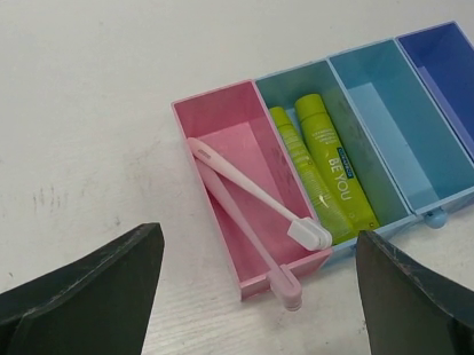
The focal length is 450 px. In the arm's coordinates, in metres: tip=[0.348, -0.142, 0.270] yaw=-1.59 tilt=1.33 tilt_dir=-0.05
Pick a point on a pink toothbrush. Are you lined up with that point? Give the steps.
Pink toothbrush: at (286, 286)
Where the gripper would land, going straight down: (231, 334)
Gap right in the image ≈ 0.033 m
Gap up in the image ≈ 0.020 m
Image right, in the arm's axes = (cos(yaw), sin(yaw)) = (cos(-1.59), sin(-1.59)) = (-0.019, -1.000)
Image up, in the arm's axes = (-sin(yaw), cos(yaw)) = (1.000, -0.019)
Move = gap right * image right + gap up * image up = 0.033 * (-0.019, -1.000) + 0.020 * (1.000, -0.019) = (0.019, -0.033) m
Goal = tip + move = (0.348, -0.142) + (0.019, -0.033) = (0.367, -0.175) m
Length of the move = sqrt(0.019^2 + (-0.033)^2) = 0.038 m
Lined up (within 0.02 m)? 0.038 >= 0.02, so no
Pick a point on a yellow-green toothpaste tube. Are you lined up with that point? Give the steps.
Yellow-green toothpaste tube: at (332, 215)
Where the gripper would land, going straight down: (231, 334)
Gap right in the image ≈ 0.081 m
Gap up in the image ≈ 0.098 m
Image right, in the arm's axes = (cos(yaw), sin(yaw)) = (cos(-1.59), sin(-1.59)) = (-0.019, -1.000)
Image up, in the arm's axes = (-sin(yaw), cos(yaw)) = (1.000, -0.019)
Move = gap right * image right + gap up * image up = 0.081 * (-0.019, -1.000) + 0.098 * (1.000, -0.019) = (0.096, -0.083) m
Goal = tip + move = (0.348, -0.142) + (0.096, -0.083) = (0.444, -0.225) m
Length of the move = sqrt(0.096^2 + (-0.083)^2) = 0.127 m
Lined up (within 0.02 m)? 0.127 >= 0.02, so no
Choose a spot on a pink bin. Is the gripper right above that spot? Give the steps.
Pink bin: at (227, 117)
Where the gripper would land, going straight down: (231, 334)
Gap right in the image ≈ -0.017 m
Gap up in the image ≈ 0.193 m
Image right, in the arm's axes = (cos(yaw), sin(yaw)) = (cos(-1.59), sin(-1.59)) = (-0.019, -1.000)
Image up, in the arm's axes = (-sin(yaw), cos(yaw)) = (1.000, -0.019)
Move = gap right * image right + gap up * image up = -0.017 * (-0.019, -1.000) + 0.193 * (1.000, -0.019) = (0.193, 0.013) m
Goal = tip + move = (0.348, -0.142) + (0.193, 0.013) = (0.541, -0.129) m
Length of the move = sqrt(0.193^2 + 0.013^2) = 0.193 m
Lined up (within 0.02 m)? 0.193 >= 0.02, so no
